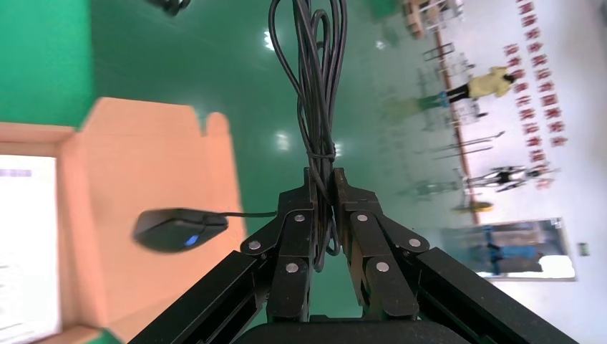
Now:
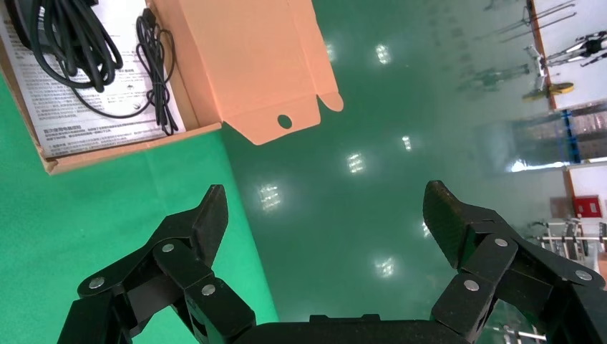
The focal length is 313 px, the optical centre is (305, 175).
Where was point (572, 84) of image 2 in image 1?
[492, 204]
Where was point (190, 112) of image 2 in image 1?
[74, 304]
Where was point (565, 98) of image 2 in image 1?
[486, 216]
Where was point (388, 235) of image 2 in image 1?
out of view
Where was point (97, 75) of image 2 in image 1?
out of view
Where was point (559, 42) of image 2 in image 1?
[480, 168]
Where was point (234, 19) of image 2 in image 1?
[146, 212]
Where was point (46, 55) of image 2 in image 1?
out of view
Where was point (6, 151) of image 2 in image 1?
out of view
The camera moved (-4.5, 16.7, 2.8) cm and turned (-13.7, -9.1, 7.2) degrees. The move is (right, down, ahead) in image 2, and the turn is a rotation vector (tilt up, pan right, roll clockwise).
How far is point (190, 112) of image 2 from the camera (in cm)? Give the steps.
Same point in image 1: (74, 304)
Lens distortion: small
Corrected for the turn = (74, 304) rotated by (13.7, 9.1, -7.2) degrees = (166, 236)
Disparity in y = 236 - 112 = 124 px
Pixels from centre = 236 - 175 = 61 px
Depth = (focal length · move down - pixels from centre · move ahead) / disparity = (313 · 16.7 - 61 · 2.8) / 124 = (5227.1 - 170.8) / 124 = 5056.3 / 124 = 40.8 cm
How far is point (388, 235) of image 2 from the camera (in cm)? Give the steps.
Same point in image 1: out of view, so can't triangulate
Estimated depth ≈ 70.6 cm
